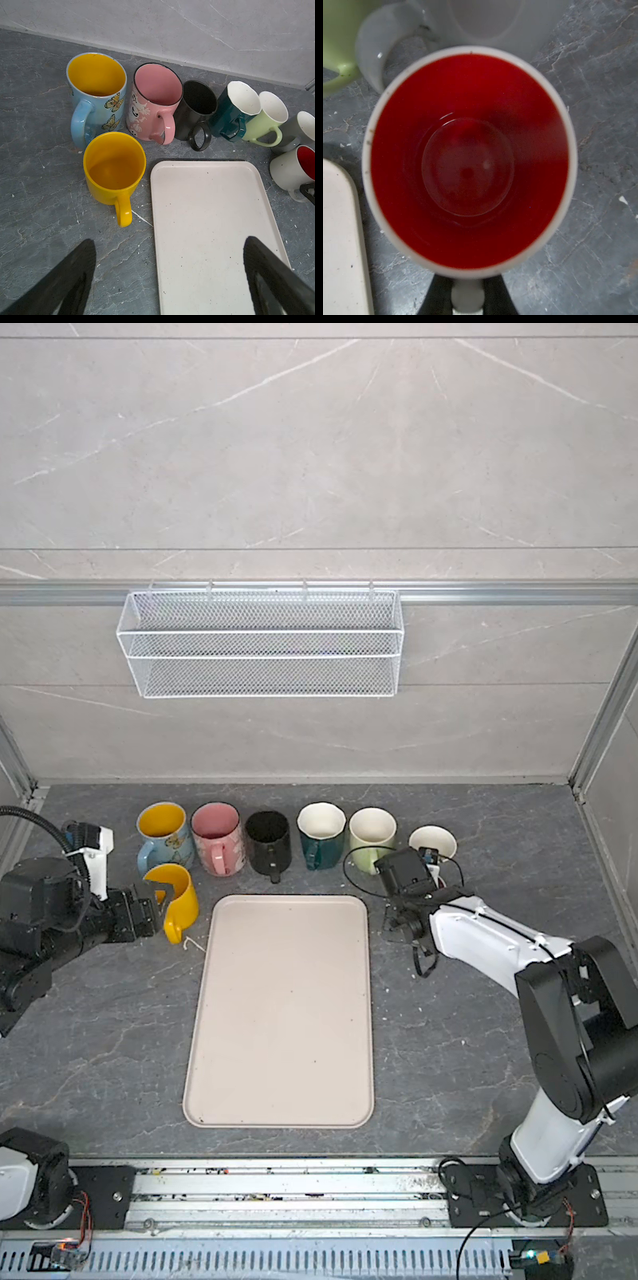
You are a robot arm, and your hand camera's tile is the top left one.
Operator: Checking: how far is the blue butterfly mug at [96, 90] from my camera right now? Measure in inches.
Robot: Measured from the camera, the blue butterfly mug at [96, 90] is 12.7 inches away.
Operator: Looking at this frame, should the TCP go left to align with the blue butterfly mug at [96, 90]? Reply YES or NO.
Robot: YES.
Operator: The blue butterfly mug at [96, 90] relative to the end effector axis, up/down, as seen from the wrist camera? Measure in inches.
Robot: In the eye-in-hand camera, the up/down gap between the gripper's aim and the blue butterfly mug at [96, 90] is 1.3 inches up.
